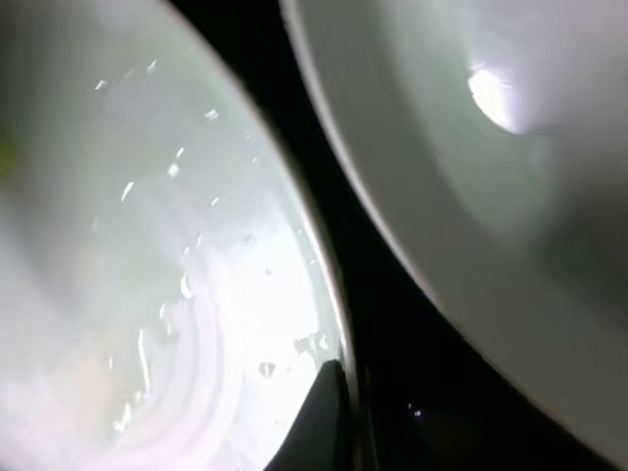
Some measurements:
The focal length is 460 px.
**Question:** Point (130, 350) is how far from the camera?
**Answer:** 5.0 inches

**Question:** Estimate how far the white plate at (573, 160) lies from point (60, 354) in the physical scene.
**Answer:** 5.6 inches

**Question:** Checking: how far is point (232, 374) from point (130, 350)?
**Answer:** 1.3 inches

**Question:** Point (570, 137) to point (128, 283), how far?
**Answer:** 4.2 inches

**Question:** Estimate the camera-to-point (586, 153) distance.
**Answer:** 2.9 inches

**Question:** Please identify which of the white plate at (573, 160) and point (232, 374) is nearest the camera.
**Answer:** the white plate at (573, 160)

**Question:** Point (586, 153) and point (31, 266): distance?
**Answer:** 5.5 inches

